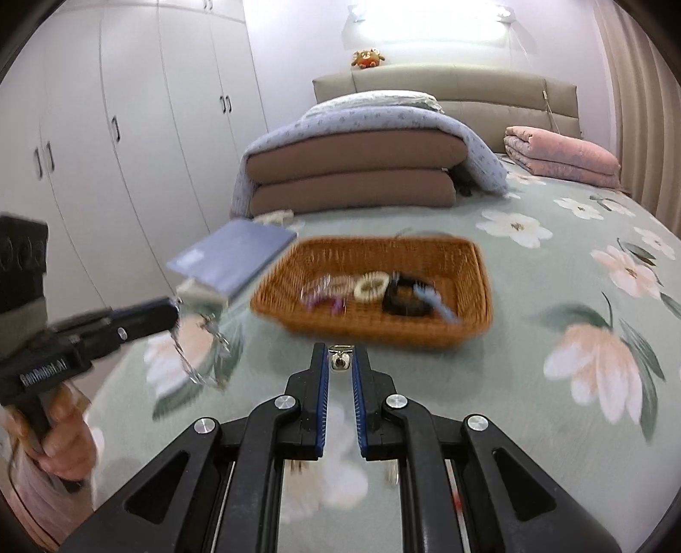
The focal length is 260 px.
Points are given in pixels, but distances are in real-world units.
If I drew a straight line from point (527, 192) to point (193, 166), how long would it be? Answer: around 155.6cm
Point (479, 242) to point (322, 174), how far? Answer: around 44.4cm
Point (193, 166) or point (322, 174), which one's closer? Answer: point (322, 174)
